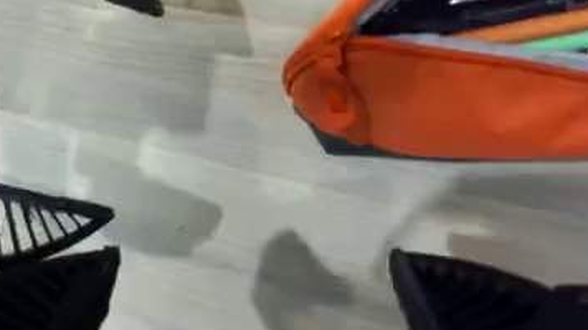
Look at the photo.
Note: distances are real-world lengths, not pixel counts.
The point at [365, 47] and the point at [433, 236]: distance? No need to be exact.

Estimated: 13 cm.

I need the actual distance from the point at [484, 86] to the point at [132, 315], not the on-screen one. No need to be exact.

Somewhere around 26 cm.

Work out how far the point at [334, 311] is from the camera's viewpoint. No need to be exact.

It's 35 cm away.

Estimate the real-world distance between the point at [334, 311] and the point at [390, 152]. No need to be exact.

Looks like 10 cm.

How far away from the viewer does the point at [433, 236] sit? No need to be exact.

It's roughly 34 cm from the lens.

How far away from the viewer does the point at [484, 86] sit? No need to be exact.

Close to 27 cm.

